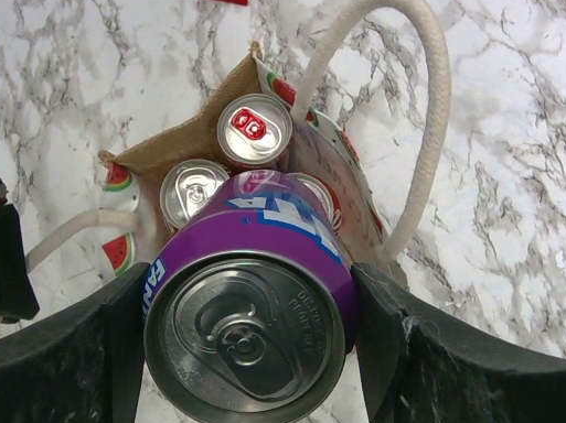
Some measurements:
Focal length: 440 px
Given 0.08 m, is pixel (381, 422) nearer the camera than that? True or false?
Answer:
False
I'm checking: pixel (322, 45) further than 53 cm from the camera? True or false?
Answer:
False
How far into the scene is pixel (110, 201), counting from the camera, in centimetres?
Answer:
29.1 cm
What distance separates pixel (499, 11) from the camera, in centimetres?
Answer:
44.7 cm
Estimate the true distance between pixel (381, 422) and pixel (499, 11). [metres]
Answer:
0.469 m
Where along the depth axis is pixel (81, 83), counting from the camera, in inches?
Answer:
18.5 in
